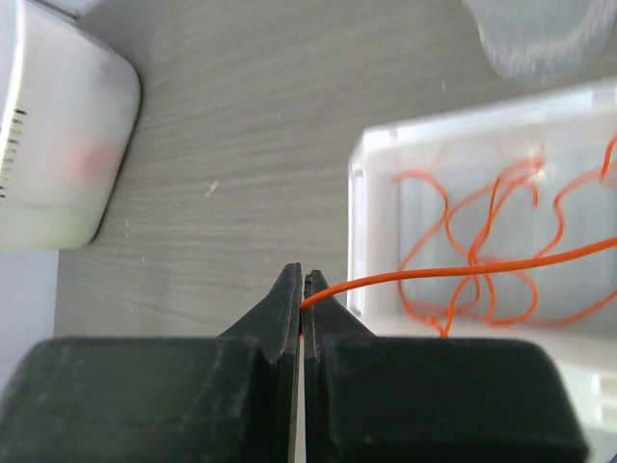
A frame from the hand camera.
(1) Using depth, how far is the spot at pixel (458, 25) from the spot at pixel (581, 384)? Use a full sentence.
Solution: The straight-line distance between the spot at pixel (458, 25) and the spot at pixel (581, 384) is 0.232 m.
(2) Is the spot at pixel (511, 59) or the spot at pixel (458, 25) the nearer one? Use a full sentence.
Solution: Between the spot at pixel (511, 59) and the spot at pixel (458, 25), the one closer to the camera is the spot at pixel (511, 59).
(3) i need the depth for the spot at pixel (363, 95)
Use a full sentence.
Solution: In this image, the depth of the spot at pixel (363, 95) is roughly 0.301 m.
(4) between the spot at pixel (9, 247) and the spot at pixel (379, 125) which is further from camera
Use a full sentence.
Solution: From the camera's viewpoint, the farther of the spot at pixel (9, 247) and the spot at pixel (379, 125) is the spot at pixel (9, 247).
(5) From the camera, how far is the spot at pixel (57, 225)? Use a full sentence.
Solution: The spot at pixel (57, 225) appears at a camera distance of 0.510 m.
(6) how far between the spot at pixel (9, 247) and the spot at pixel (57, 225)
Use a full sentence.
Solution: A string stretched from the spot at pixel (9, 247) to the spot at pixel (57, 225) would measure 0.060 m.
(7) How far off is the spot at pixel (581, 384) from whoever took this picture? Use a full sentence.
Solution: The camera sees the spot at pixel (581, 384) at a depth of 0.142 m.
